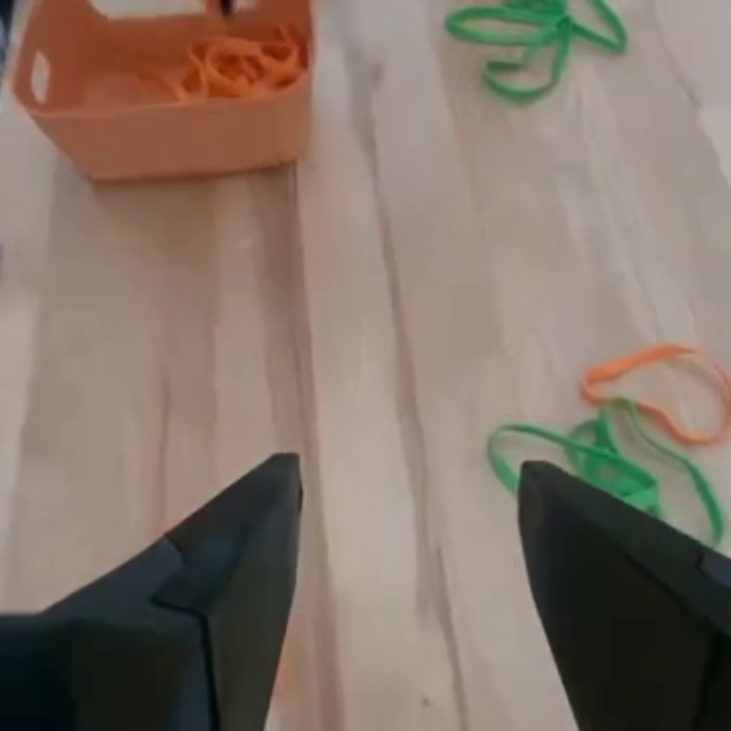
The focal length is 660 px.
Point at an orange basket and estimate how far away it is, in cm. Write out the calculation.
Pixel: (133, 133)
Edges: (13, 90), (309, 90)
Size in the image = 309 - 13 = 296 px
Actual size ≈ 15.0 cm
Depth = focal length × actual size / size in the image = 660 × 15.0 / 296 = 33.4 cm
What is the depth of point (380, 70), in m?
0.405
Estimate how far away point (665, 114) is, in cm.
38.0
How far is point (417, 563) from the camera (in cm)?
27.5
